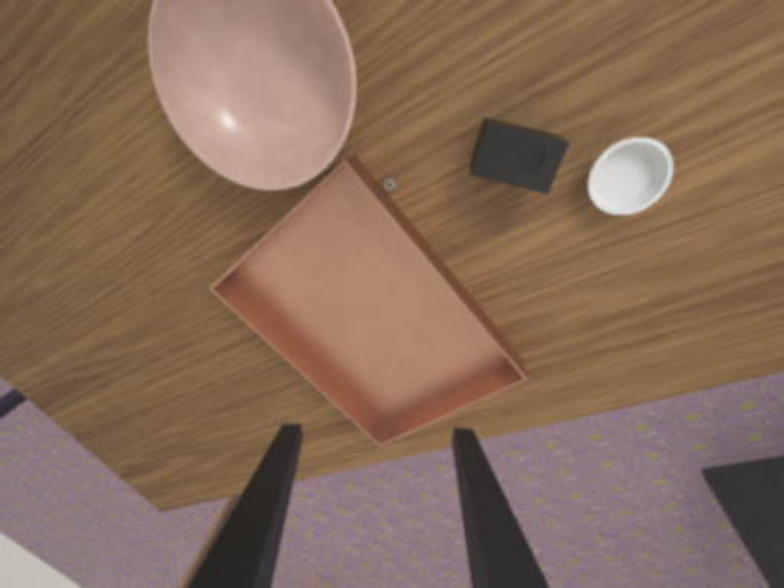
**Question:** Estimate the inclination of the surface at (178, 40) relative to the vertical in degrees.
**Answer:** approx. 29°

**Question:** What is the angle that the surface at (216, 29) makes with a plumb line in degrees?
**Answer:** approx. 51°

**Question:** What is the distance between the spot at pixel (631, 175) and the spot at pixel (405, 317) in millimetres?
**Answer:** approx. 268 mm

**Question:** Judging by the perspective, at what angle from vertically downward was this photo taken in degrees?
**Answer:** approx. 31°

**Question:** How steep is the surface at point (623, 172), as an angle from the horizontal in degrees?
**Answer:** approx. 0°

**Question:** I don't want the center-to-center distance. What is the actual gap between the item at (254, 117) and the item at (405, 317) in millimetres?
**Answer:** approx. 10 mm

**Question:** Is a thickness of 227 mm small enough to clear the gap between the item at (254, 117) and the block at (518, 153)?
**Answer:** nope

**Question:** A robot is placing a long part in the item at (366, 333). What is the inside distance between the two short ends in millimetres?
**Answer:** approx. 301 mm

